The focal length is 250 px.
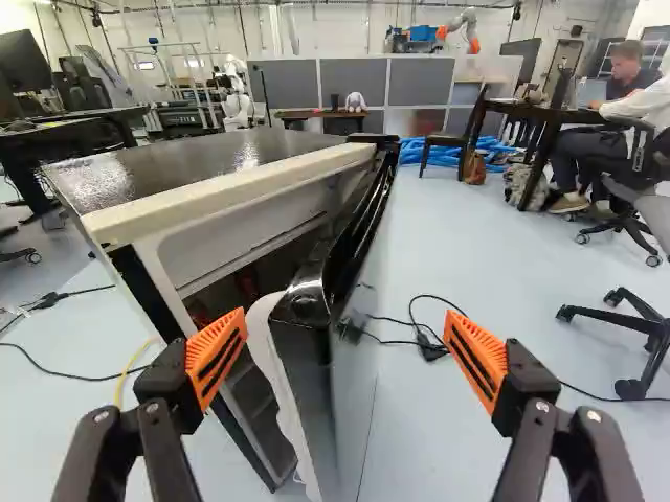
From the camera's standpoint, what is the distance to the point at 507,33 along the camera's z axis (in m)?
5.553

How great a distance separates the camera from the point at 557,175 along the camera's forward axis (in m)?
1.906

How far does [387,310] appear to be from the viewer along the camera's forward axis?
123.4 cm

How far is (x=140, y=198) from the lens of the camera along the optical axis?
25.9cm

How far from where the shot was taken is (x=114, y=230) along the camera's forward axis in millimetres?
210

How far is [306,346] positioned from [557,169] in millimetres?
2510

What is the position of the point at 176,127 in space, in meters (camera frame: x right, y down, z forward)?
(-3.088, -2.467, 4.527)

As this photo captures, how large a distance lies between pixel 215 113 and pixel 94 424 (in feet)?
18.279

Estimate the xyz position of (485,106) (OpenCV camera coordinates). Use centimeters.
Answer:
(147.2, -163.1, 258.8)

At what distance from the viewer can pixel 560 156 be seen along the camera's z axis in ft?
6.028

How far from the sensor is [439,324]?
3.790 feet

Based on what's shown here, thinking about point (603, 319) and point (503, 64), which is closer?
point (603, 319)

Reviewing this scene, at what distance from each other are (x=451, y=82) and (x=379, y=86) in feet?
3.236

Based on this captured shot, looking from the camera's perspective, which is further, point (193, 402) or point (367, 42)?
point (367, 42)

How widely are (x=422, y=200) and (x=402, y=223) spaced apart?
0.566 m

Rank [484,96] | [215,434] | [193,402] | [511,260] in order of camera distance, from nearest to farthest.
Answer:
[193,402], [215,434], [511,260], [484,96]

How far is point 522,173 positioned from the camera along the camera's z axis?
2146 mm

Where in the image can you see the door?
(314, 393)
